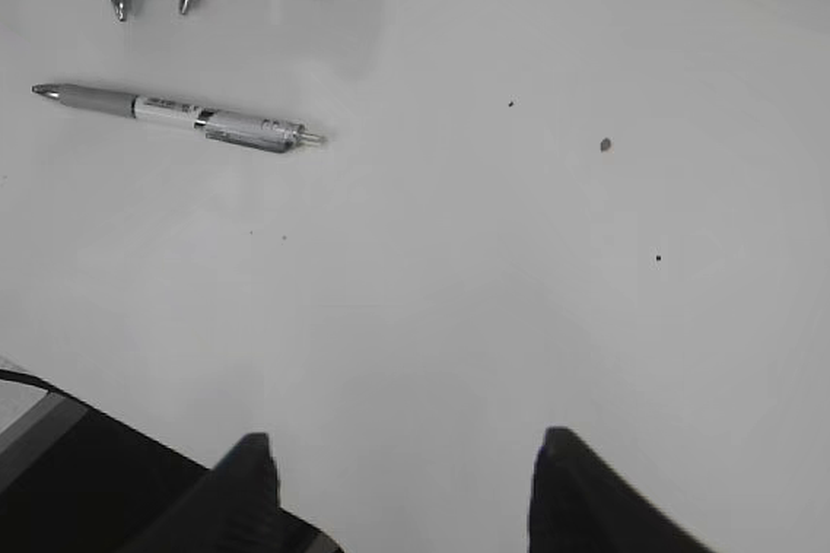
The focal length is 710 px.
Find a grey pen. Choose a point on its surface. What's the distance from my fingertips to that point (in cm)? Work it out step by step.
Where the fingertips would meet: pixel (399, 451), depth ≈ 12.1 cm
Grey pen: pixel (244, 130), depth ≈ 36.0 cm
Ahead = object depth − fingertip depth = 36.0 − 12.1 = 23.9 cm
Right of the fingertips ≈ -8.0 cm
Down from the fingertips ≈ -11.1 cm
Straight-line distance = √(ahead² + right² + down²) = √(23.9² + (-8.0)² + (-11.1)²) = 27.5 cm
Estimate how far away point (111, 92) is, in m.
0.36
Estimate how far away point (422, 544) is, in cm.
35.8
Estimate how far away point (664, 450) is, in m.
0.35
